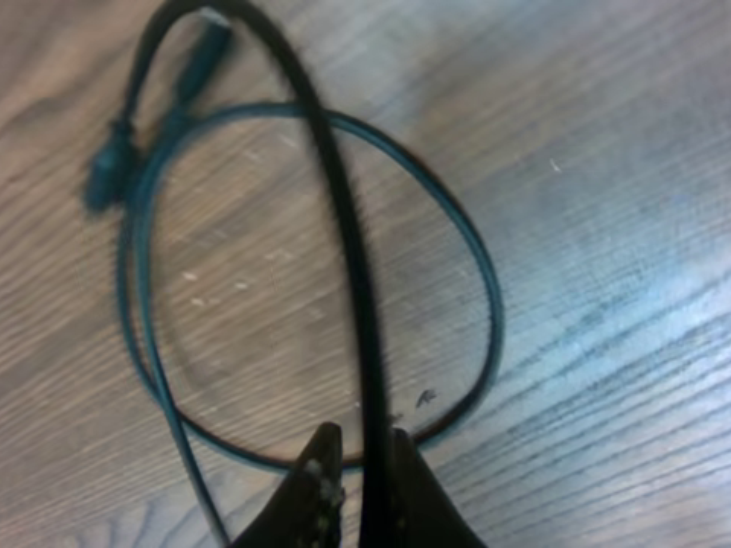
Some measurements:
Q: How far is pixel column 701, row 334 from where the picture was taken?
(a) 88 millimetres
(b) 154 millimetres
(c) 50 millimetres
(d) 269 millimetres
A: b
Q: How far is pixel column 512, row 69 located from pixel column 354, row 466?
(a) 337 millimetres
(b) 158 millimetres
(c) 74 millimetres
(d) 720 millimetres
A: b
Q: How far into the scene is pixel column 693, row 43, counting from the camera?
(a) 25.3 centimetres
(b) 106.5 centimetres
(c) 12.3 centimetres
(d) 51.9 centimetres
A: c
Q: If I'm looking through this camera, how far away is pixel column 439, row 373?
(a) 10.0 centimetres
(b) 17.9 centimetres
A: b
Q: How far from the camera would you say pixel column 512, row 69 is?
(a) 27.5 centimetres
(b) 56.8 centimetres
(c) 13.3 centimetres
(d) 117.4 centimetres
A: c
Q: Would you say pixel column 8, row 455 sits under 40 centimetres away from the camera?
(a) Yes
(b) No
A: a
